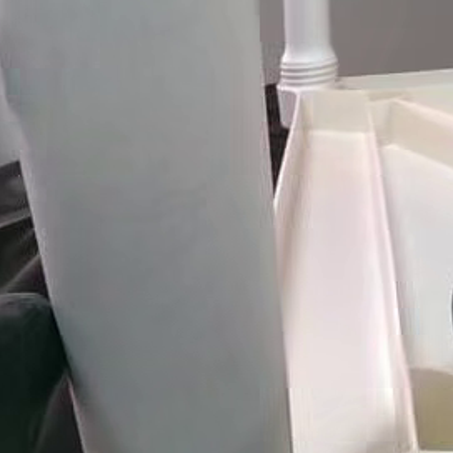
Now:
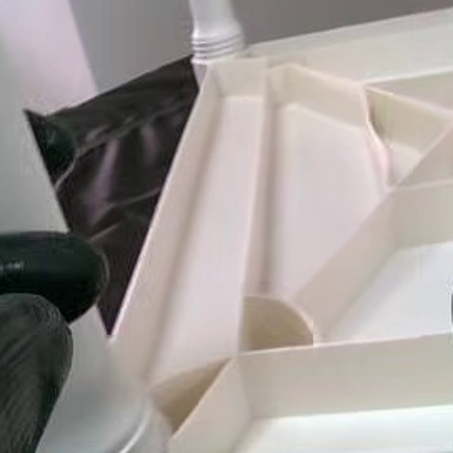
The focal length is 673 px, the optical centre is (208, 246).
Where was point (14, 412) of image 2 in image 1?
on the gripper
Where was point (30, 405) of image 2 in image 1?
on the gripper
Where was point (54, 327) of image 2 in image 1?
on the gripper
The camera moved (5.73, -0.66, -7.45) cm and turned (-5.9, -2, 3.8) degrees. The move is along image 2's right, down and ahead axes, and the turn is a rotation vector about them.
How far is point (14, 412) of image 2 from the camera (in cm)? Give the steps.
Same point in image 1: it moves with the camera, so can't triangulate
Estimated depth ≈ 7.8 cm
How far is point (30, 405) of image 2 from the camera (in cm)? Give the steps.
Same point in image 1: it moves with the camera, so can't triangulate
Estimated depth ≈ 8.2 cm
